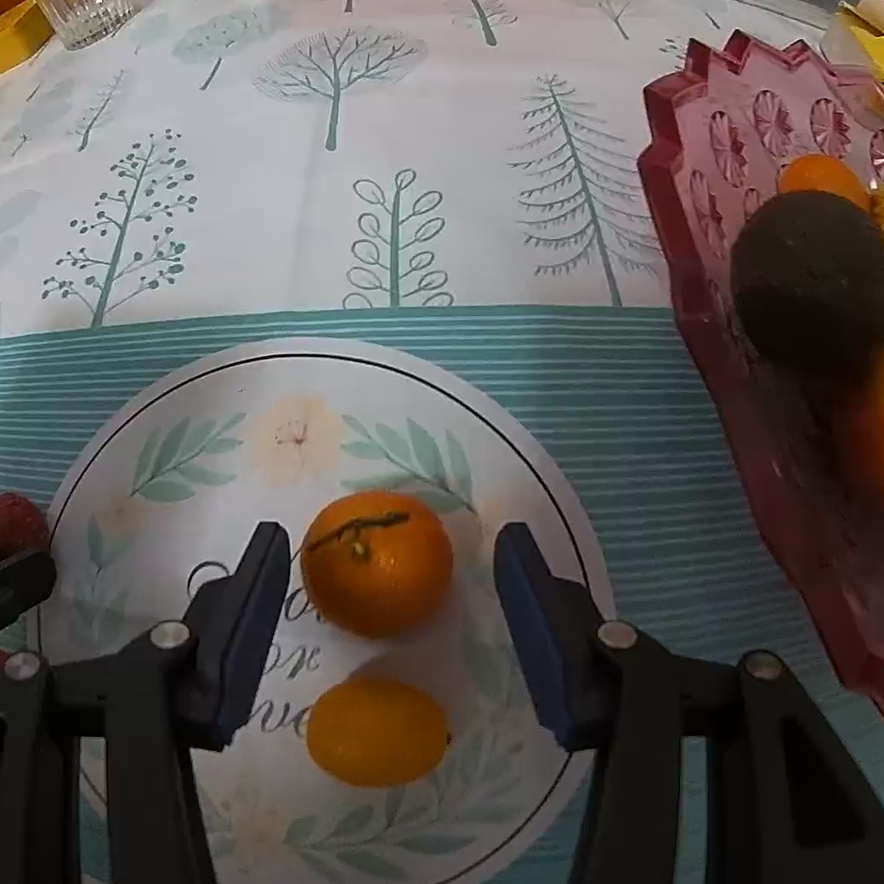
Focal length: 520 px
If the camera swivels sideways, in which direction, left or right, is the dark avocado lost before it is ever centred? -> left
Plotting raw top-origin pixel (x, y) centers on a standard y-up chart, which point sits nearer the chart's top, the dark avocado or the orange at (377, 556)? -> the orange
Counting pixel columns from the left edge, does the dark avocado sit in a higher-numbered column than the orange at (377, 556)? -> yes
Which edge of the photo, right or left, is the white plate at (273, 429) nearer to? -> left
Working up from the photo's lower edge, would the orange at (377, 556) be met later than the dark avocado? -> no
